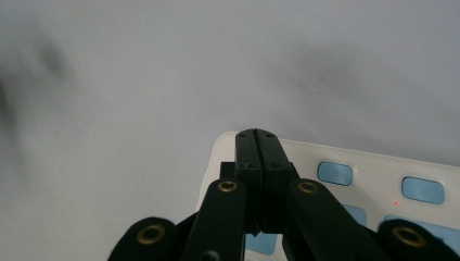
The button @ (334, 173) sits 13.0 cm from the camera.
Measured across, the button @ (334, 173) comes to 1.2 cm.
